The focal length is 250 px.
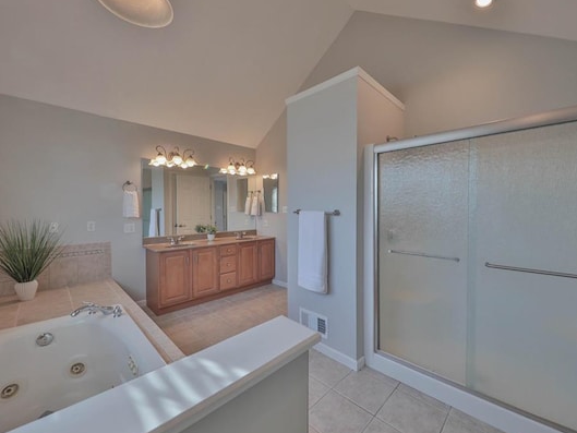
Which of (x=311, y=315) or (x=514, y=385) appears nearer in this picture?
(x=514, y=385)

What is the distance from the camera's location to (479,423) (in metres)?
1.56

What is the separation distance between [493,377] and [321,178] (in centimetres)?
186

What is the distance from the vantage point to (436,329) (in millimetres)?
1847

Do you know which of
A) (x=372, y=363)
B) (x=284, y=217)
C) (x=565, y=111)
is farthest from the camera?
(x=284, y=217)

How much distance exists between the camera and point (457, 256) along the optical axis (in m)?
1.75

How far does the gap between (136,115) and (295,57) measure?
6.90ft

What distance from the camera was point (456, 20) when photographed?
85.3 inches

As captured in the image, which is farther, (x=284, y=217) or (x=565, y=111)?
(x=284, y=217)

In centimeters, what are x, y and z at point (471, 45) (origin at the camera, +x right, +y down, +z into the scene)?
(171, -159, 226)

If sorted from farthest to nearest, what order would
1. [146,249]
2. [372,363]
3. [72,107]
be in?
[146,249], [72,107], [372,363]

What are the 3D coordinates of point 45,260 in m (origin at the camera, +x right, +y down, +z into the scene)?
(-2.25, 0.40, 2.45)

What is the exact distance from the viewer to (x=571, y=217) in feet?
4.46

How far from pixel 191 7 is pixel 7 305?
303cm

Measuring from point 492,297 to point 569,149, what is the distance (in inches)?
37.8

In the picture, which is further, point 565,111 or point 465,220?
point 465,220

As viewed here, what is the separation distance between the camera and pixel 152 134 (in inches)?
130

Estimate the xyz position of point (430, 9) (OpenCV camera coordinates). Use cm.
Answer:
(126, -183, 216)

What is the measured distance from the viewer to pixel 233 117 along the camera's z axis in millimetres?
3722

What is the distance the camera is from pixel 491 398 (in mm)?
1591

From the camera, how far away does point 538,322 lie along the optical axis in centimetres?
146

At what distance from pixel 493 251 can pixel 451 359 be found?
819mm

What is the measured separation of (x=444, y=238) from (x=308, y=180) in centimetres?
124
